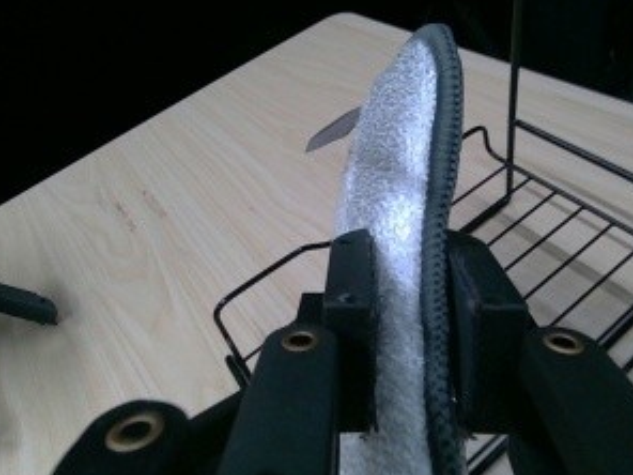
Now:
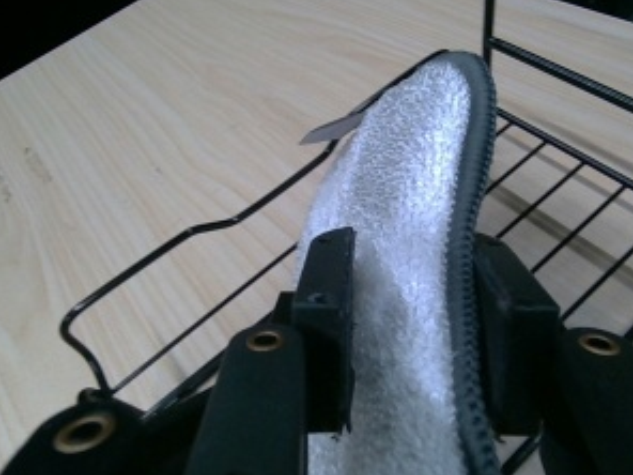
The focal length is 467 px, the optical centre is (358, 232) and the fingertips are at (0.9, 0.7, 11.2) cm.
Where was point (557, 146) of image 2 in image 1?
[563, 195]
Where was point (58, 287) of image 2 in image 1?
[180, 296]
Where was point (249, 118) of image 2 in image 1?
[322, 171]
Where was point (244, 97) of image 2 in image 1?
[317, 154]
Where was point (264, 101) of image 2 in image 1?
[333, 158]
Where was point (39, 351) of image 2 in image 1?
[169, 342]
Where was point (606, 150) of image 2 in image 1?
[601, 199]
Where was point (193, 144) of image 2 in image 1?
[279, 190]
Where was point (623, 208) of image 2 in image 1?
[610, 239]
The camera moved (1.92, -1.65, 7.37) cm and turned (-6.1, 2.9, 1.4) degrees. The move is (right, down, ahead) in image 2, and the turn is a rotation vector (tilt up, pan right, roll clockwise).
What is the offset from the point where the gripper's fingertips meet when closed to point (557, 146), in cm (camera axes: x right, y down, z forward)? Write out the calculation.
Match in image 1: (563, 195)
Lens distortion: small
Without the rotation = (563, 195) rotated by (6.1, -2.9, -1.4) degrees = (537, 141)
Disparity in x = 537 − 557 = -20 px
Pixels from centre = 537 − 358 = 179 px
Depth = (focal length × move right − pixels from centre × move ahead) ÷ disparity = (467 × 1.92 − 179 × 7.37) ÷ (-20) = (896.64 − 1319.23) ÷ (-20) = -422.59 ÷ (-20) = 21.1 cm
Right of the camera = (x − centre x) × depth ÷ focal length = (557 − 358) × 21.1 ÷ 467 = 9.0 cm
Down from the camera = (y − centre y) × depth ÷ focal length = (146 − 232) × 21.1 ÷ 467 = -3.9 cm
From the fingertips = (right, down, depth) − fingertips = (9.0, -3.9, 21.1) − (0.9, 0.7, 11.2) = (8.1, -4.6, 9.9) cm
Between the fingers? no
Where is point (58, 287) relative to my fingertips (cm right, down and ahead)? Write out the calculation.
Match in image 1: (180, 296)
Lens distortion: small
Without the rotation = (180, 296) rotated by (6.1, -2.9, -1.4) degrees = (155, 251)
Disparity in x = 155 − 58 = 97 px
Pixels from centre = 155 − 358 = -203 px
Depth = (focal length × move right − pixels from centre × move ahead) ÷ disparity = (467 × 1.92 − (-203) × 7.37) ÷ 97 = (896.64 − (-1496.11)) ÷ 97 = 2392.75 ÷ 97 = 24.7 cm
Right of the camera = (x − centre x) × depth ÷ focal length = (58 − 358) × 24.7 ÷ 467 = -15.9 cm
Down from the camera = (y − centre y) × depth ÷ focal length = (287 − 232) × 24.7 ÷ 467 = 2.9 cm
From the fingertips = (right, down, depth) − fingertips = (-15.9, 2.9, 24.7) − (0.9, 0.7, 11.2) = (-16.8, 2.2, 13.5) cm
Between the fingers? no
